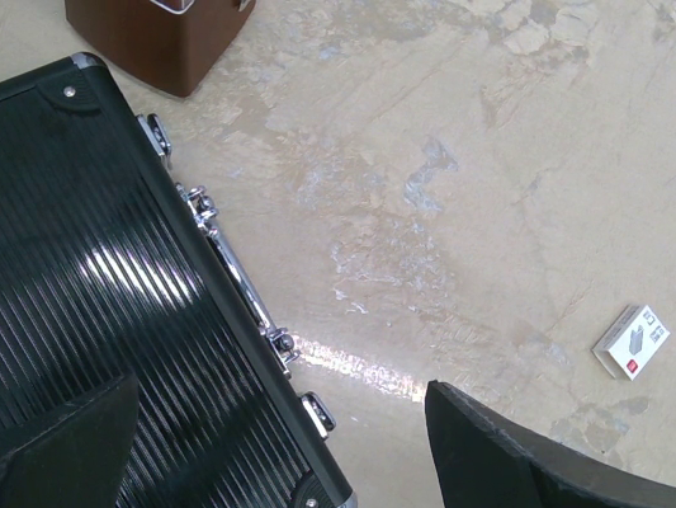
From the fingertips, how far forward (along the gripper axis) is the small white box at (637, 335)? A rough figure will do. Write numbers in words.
fifteen centimetres
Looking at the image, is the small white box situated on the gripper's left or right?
right
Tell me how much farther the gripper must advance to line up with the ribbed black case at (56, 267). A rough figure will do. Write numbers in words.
ten centimetres
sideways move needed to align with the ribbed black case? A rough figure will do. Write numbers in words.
left twelve centimetres
